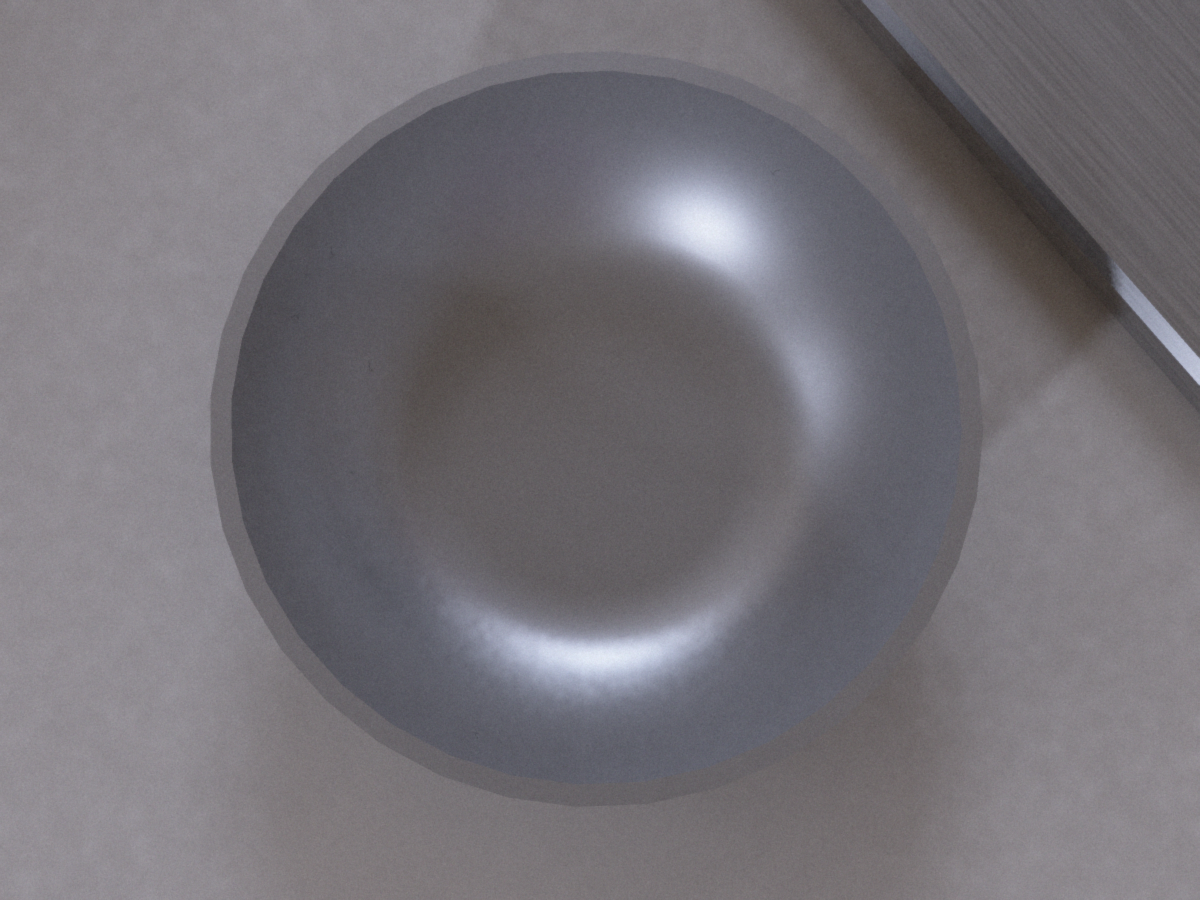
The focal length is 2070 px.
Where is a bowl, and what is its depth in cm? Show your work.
Location: (596, 429)
Endpoints: (210, 445), (981, 412)
Span in pixels = sqrt((981 - 210)^2 + (445 - 412)^2) = 772 px
Actual span ≈ 10.8 cm
Distance from the camera = focal length * actual span / span in pixels = 2070 * 10.8 / 772 = 29.0 cm
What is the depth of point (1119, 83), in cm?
31.9
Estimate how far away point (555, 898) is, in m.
0.306
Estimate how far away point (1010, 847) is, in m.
0.308
